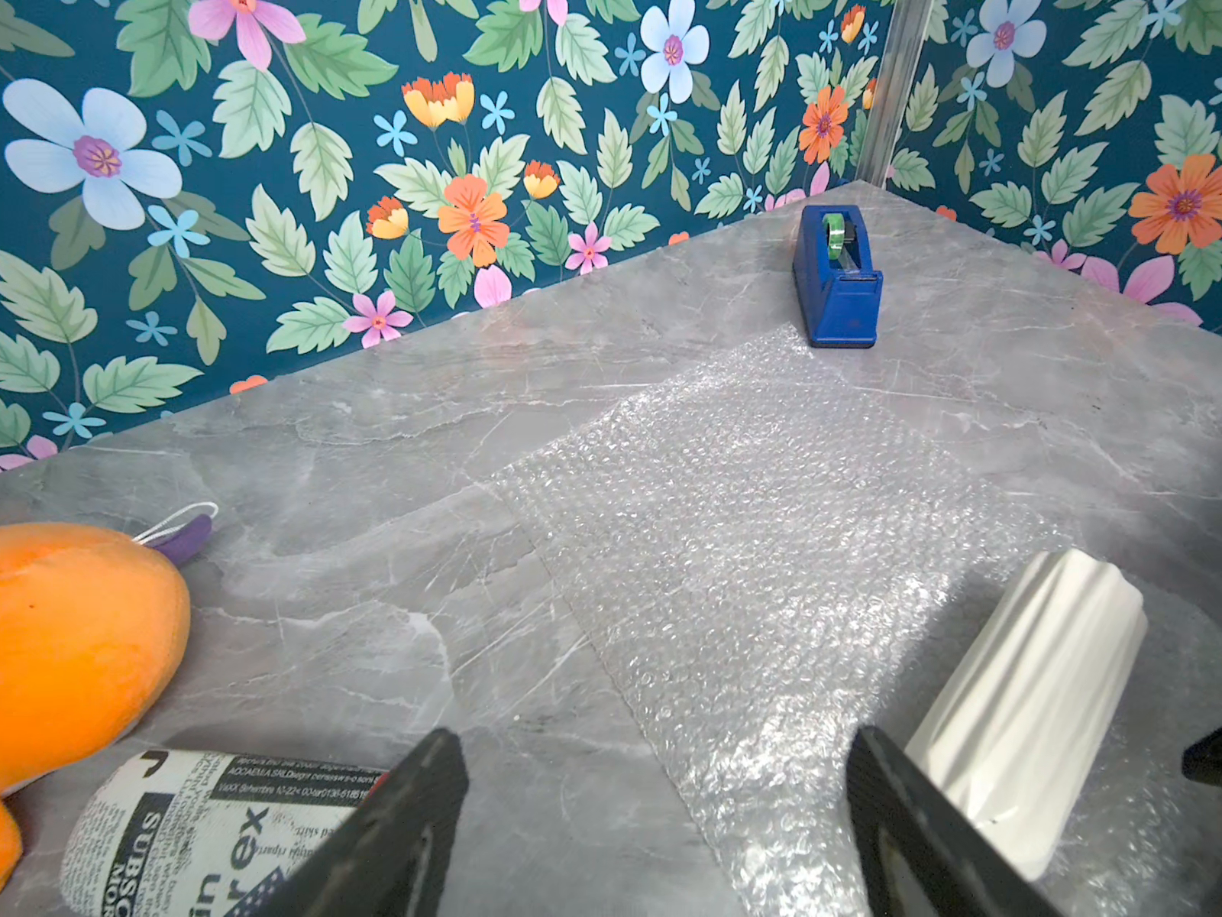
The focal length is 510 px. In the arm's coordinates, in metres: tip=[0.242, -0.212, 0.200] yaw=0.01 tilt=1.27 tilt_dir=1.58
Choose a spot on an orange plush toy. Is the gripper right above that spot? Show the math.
Orange plush toy: pixel (69, 600)
Where the gripper would land: (675, 908)
Error right in the image ≈ -0.284 m
Error up in the image ≈ 0.098 m
Image right, in the arm's axes = (cos(yaw), sin(yaw)) = (cos(0.01), sin(0.01)) = (1.000, 0.010)
Image up, in the arm's axes = (-sin(yaw), cos(yaw)) = (-0.010, 1.000)
Move = error right * image right + error up * image up = -0.284 * (1.000, 0.010) + 0.098 * (-0.010, 1.000) = (-0.285, 0.095) m
Goal = tip + move = (0.242, -0.212) + (-0.285, 0.095) = (-0.043, -0.117) m
Distance to move = sqrt((-0.285)^2 + 0.095^2) = 0.300 m
Lined up (within 0.02 m)? 0.300 >= 0.02, so no
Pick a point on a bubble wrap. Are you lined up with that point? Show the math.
Bubble wrap: pixel (782, 558)
Where the gripper would land: (675, 908)
Error right in the image ≈ 0.074 m
Error up in the image ≈ 0.168 m
Image right, in the arm's axes = (cos(yaw), sin(yaw)) = (cos(0.01), sin(0.01)) = (1.000, 0.010)
Image up, in the arm's axes = (-sin(yaw), cos(yaw)) = (-0.010, 1.000)
Move = error right * image right + error up * image up = 0.074 * (1.000, 0.010) + 0.168 * (-0.010, 1.000) = (0.072, 0.169) m
Goal = tip + move = (0.242, -0.212) + (0.072, 0.169) = (0.314, -0.043) m
Distance to move = sqrt(0.072^2 + 0.169^2) = 0.184 m
Lined up (within 0.02 m)? 0.184 >= 0.02, so no
